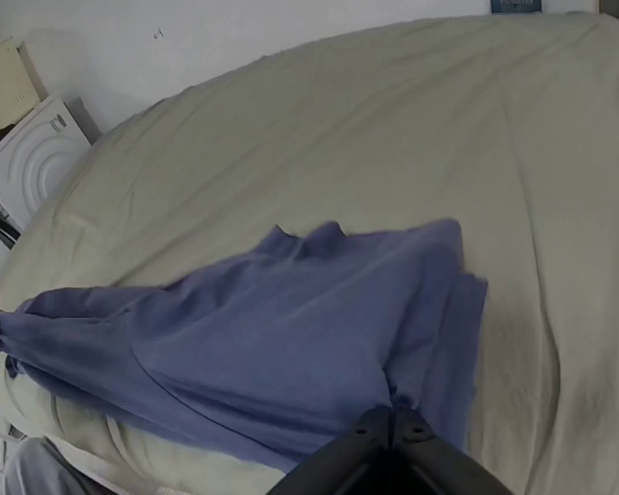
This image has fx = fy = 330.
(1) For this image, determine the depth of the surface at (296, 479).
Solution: About 0.067 m.
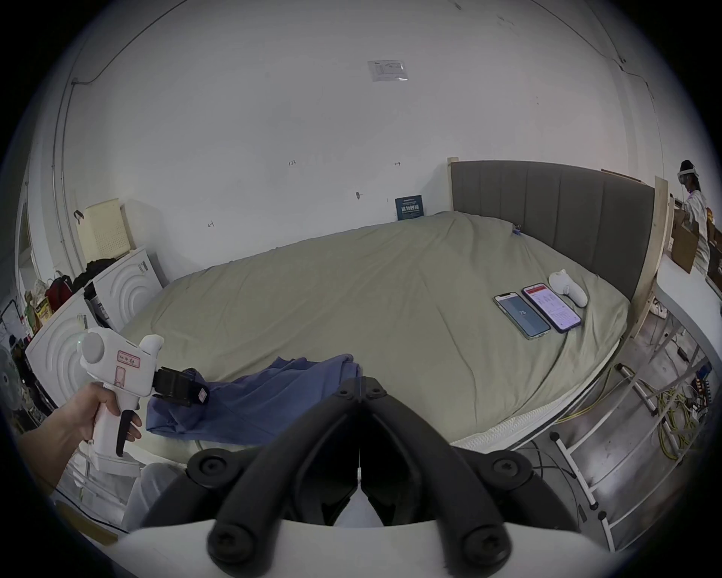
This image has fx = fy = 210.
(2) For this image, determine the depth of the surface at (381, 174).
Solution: About 1.147 m.
